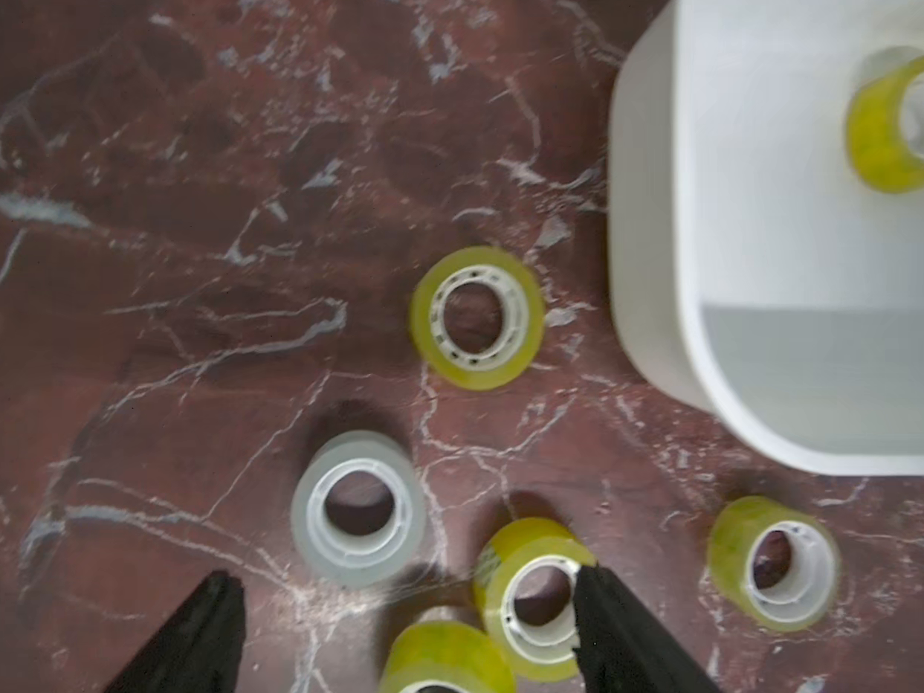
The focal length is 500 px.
How far into the scene is the pale tape roll at <357, 561>, counting from the camera? Use a full sentence.
Answer:
The distance from the camera to the pale tape roll at <357, 561> is 17.5 centimetres.
i wonder if the pale tape roll at <357, 561> is wider than 8 centimetres
Write 1 for yes and 0 for no.
Answer:
0
